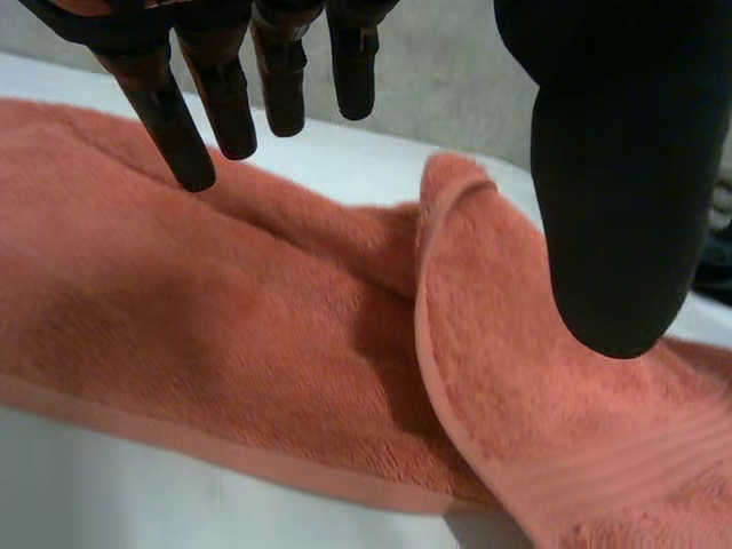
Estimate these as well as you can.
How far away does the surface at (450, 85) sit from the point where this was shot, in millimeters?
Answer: That's 798 mm.
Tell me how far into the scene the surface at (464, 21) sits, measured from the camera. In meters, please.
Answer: Roughly 0.741 m from the viewpoint.
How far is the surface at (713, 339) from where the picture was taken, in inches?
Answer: I'd say 15.5 in.
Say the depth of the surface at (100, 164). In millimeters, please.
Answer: 259 mm or so.
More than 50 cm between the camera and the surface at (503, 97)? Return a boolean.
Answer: True
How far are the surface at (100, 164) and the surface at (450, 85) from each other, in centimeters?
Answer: About 67.8 cm apart.
